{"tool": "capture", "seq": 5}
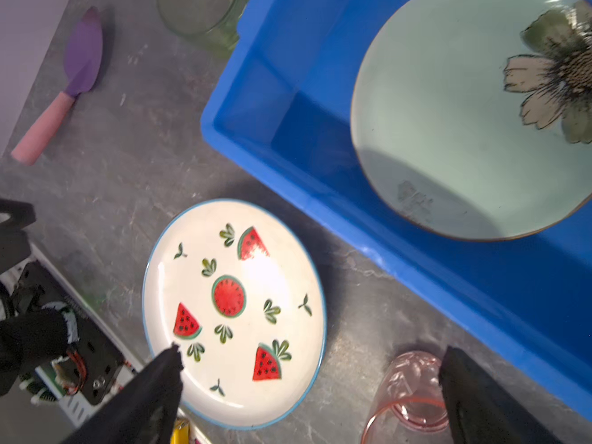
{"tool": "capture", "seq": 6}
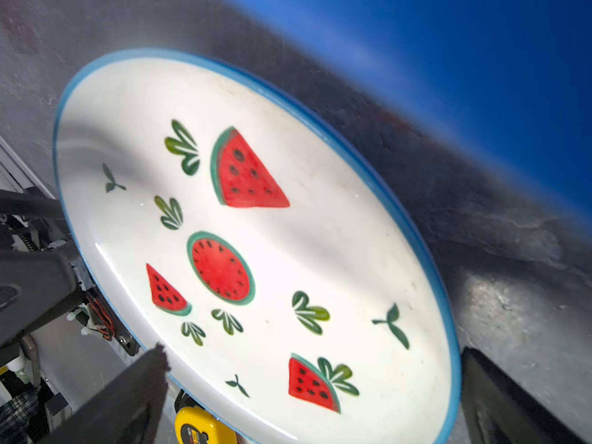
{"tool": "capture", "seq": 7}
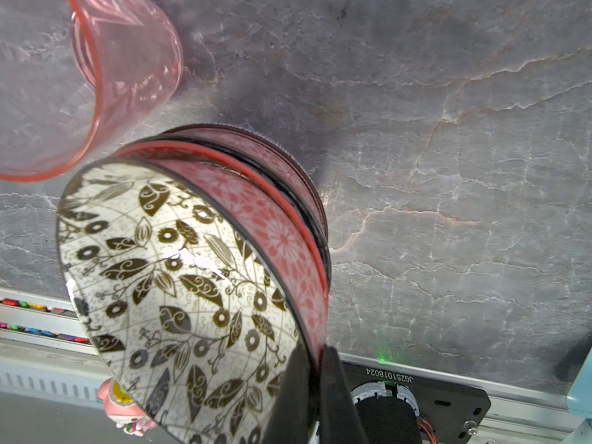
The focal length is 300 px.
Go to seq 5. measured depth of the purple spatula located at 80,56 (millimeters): 401
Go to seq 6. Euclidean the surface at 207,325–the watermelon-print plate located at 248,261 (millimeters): 62
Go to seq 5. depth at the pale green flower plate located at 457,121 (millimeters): 239
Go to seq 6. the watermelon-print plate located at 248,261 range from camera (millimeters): 138
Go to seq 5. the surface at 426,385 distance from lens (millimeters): 245
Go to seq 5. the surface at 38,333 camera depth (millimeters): 372
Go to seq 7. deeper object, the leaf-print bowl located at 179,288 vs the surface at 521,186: surface at 521,186
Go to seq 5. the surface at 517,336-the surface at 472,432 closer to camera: surface at 472,432
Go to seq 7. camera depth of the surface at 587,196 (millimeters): 194
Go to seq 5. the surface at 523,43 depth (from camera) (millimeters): 220
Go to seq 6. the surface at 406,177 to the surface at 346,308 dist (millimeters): 52
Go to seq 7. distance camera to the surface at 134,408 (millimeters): 274
